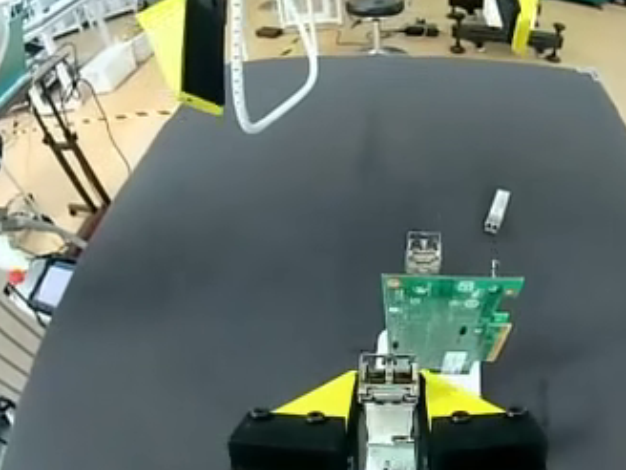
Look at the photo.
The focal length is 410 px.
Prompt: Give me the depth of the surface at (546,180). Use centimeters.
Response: The surface at (546,180) sits about 38.8 cm away.

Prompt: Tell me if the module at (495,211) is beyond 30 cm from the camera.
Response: yes

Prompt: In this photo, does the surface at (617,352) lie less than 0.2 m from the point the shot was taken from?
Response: no

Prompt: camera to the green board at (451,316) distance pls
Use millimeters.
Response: Roughly 195 mm from the viewpoint.

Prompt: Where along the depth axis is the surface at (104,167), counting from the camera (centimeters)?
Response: 200.5 cm from the camera.

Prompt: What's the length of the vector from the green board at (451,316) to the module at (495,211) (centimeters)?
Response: That's roughly 21.0 cm.

